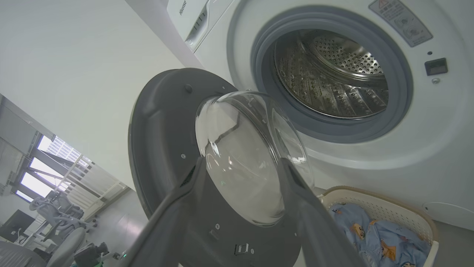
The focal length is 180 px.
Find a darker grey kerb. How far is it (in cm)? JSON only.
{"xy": [334, 130], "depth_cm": 47.8}
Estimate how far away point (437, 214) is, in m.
0.413
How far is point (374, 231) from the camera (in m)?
0.437
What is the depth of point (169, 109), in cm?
27.8
